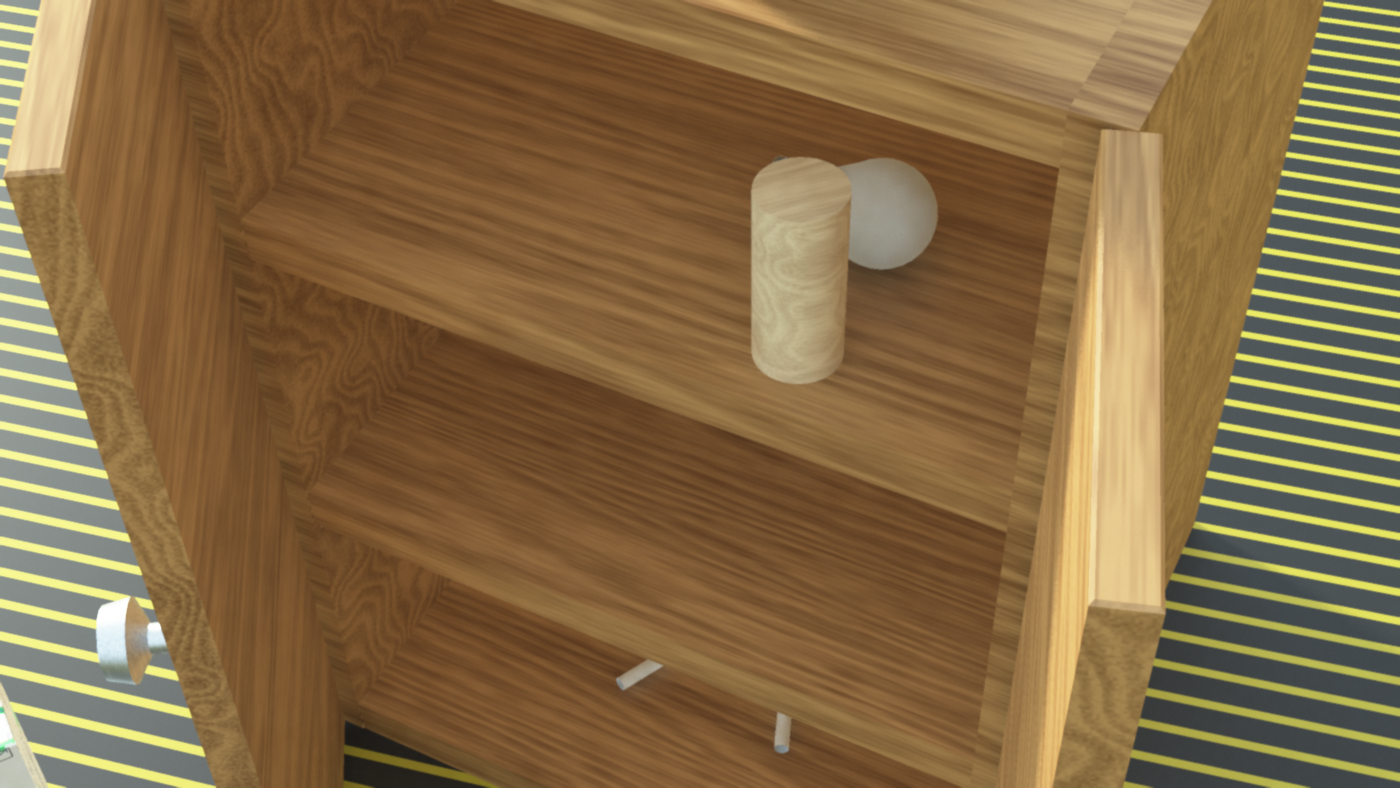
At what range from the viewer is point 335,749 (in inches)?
32.52

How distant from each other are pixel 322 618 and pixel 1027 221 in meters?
0.340

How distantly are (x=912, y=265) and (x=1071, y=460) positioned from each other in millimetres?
187

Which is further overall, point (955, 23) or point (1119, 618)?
point (955, 23)

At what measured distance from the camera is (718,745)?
2.734 ft

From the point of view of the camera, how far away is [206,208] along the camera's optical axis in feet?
2.092

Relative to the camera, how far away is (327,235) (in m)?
0.648

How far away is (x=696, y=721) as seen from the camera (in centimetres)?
84.2

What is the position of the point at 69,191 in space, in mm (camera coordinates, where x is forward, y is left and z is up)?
(466, 146, 47)

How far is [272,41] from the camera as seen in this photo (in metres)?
0.638

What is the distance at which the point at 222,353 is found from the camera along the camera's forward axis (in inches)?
25.35

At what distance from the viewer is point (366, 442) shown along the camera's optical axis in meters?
0.770

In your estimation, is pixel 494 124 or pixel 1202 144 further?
pixel 494 124

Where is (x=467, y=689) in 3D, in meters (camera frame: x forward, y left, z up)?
(0.855, 0.099, -0.126)

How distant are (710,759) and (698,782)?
0.040ft

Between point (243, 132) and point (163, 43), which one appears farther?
point (243, 132)

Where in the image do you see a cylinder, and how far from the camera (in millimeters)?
(799,268), 565 millimeters

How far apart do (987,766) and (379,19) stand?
0.326 m
